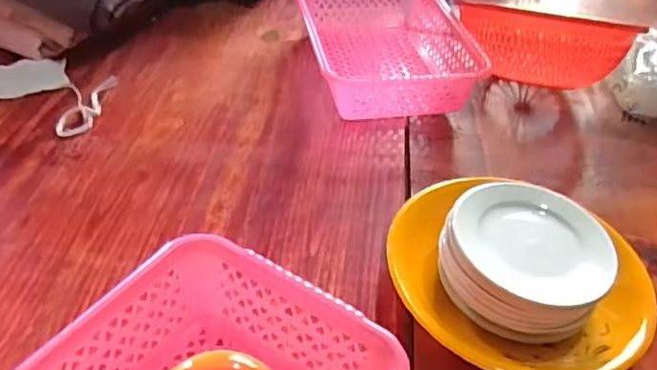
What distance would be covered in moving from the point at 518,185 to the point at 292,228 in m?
0.231

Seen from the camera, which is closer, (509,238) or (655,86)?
(509,238)

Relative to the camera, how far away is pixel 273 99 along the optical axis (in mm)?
780

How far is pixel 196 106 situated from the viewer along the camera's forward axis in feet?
2.479

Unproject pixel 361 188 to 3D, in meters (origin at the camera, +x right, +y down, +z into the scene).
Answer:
(0.037, 0.004, 0.660)

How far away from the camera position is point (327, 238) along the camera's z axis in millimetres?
603

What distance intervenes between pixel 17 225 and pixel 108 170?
0.350ft

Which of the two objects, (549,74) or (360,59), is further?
(360,59)

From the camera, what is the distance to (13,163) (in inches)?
25.86

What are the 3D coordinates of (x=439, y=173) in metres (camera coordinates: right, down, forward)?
(0.136, -0.014, 0.724)

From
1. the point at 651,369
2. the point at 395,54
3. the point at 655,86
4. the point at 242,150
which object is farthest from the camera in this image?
the point at 395,54

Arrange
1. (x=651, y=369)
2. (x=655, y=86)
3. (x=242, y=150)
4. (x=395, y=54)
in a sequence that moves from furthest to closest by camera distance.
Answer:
(x=395, y=54)
(x=655, y=86)
(x=242, y=150)
(x=651, y=369)

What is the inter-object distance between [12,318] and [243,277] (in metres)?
0.204

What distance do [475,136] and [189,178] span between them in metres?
0.367

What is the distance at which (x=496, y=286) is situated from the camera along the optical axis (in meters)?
0.489

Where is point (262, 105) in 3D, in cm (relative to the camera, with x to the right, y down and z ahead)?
(-8.5, -10.2, 76.7)

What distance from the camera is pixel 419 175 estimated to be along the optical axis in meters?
0.716

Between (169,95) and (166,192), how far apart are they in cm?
18.5

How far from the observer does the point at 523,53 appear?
0.738 m

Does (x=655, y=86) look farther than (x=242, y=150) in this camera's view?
Yes

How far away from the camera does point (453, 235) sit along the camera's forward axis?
1.704 feet

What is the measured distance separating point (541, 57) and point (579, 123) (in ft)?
0.529

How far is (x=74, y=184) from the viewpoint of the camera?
0.640 meters
